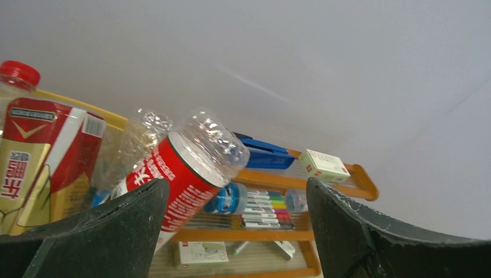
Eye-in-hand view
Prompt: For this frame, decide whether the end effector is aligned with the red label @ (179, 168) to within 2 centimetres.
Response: no

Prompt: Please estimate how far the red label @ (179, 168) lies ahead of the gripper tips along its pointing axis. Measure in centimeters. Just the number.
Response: 2.4

